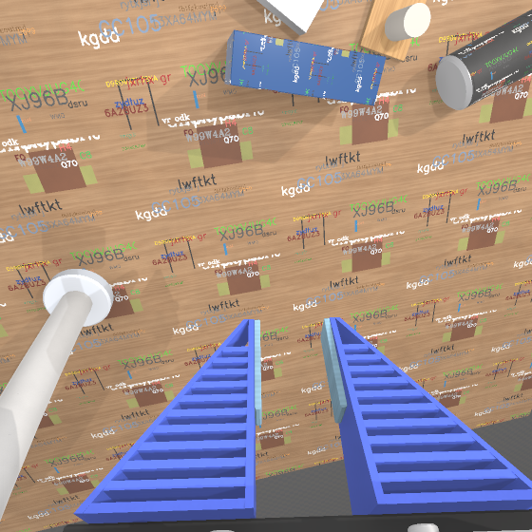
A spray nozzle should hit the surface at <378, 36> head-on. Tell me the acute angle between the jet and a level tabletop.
90°
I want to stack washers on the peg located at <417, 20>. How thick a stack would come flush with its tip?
4.5 cm
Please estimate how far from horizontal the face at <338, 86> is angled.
0°
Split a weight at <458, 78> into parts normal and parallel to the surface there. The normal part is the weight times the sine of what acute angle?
1°
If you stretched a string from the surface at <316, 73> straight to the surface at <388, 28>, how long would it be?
13.9 cm
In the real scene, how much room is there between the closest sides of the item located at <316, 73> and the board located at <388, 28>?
1.8 cm
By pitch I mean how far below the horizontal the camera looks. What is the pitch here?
61°
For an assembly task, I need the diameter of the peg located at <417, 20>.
3.0 cm
